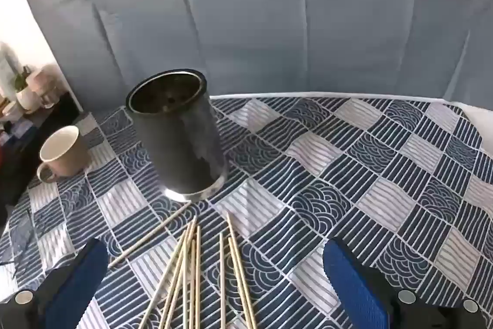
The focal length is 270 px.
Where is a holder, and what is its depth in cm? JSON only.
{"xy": [178, 141], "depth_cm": 33.0}
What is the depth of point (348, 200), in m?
0.353
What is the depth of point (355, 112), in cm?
46.8
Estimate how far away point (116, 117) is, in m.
0.618
